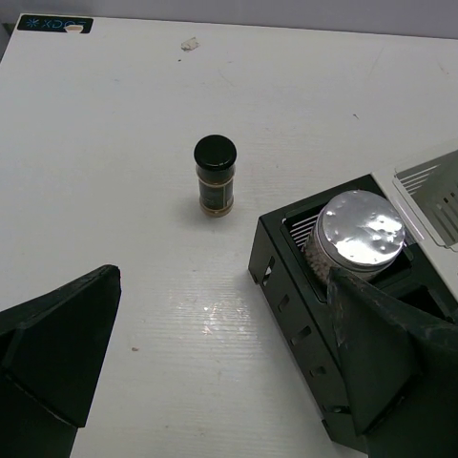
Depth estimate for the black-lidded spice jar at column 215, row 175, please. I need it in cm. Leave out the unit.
36.1
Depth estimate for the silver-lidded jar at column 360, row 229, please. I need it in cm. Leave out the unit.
24.9
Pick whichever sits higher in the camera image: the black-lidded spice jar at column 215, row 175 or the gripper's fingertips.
the black-lidded spice jar at column 215, row 175
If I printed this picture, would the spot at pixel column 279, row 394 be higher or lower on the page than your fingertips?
lower
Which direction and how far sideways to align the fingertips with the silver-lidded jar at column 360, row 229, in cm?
right by 8.8
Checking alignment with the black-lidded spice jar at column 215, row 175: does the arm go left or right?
left
